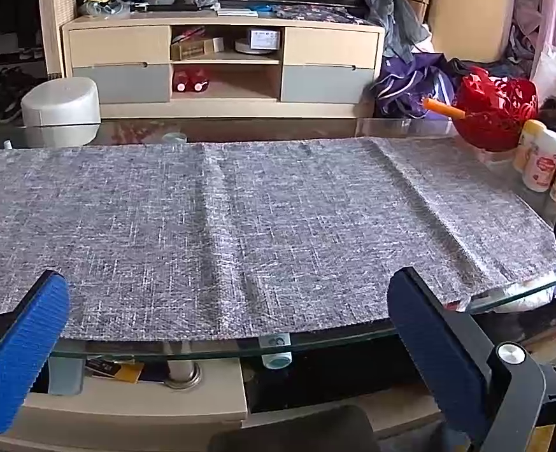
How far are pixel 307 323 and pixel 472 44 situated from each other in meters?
2.045

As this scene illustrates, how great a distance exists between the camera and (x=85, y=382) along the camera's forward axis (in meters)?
0.433

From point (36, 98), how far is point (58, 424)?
1.253 metres

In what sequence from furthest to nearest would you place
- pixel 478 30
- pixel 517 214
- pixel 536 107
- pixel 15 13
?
1. pixel 478 30
2. pixel 15 13
3. pixel 536 107
4. pixel 517 214

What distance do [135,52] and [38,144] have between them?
1.084m

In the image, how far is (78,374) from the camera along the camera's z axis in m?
0.432

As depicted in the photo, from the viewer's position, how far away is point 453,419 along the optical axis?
0.077m

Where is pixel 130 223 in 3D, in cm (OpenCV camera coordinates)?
(-18.0, 0.0, 46.0)

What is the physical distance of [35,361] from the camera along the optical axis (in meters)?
0.084

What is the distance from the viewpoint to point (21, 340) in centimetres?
7.8

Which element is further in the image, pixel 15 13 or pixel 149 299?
pixel 15 13

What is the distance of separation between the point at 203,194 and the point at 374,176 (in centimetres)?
26.9

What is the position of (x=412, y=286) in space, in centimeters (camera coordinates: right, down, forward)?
(3.7, 1.7, 10.4)

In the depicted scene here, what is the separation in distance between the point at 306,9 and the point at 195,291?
175.6 cm

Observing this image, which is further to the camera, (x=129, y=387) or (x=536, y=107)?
(x=536, y=107)

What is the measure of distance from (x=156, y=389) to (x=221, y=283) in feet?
0.607

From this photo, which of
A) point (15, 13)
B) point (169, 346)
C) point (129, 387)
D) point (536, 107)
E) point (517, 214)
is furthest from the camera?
point (15, 13)

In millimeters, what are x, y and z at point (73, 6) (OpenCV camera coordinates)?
(-978, -1037, 1489)

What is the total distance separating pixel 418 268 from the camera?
1.441 feet

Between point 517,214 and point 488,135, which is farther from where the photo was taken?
point 488,135

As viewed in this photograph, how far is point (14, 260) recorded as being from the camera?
0.375m

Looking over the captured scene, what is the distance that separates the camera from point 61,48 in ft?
4.565

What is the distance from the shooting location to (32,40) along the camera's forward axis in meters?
1.546
